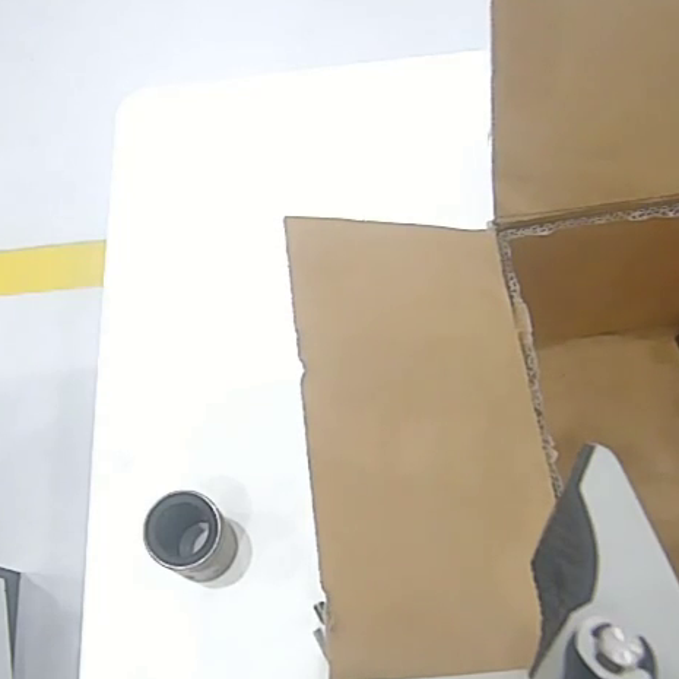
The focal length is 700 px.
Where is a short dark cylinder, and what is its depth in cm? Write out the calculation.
Location: (190, 536)
Endpoints: (165, 566), (218, 510)
Apparent span = √((218 - 165)² + (566 - 510)²) = 77 px
Actual span ≈ 4.8 cm
Distance from the camera = focal length × actual span / apparent span = 700 × 4.8 / 77 = 43.6 cm
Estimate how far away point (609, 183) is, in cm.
36.8
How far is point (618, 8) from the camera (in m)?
0.33
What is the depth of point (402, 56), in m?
1.41
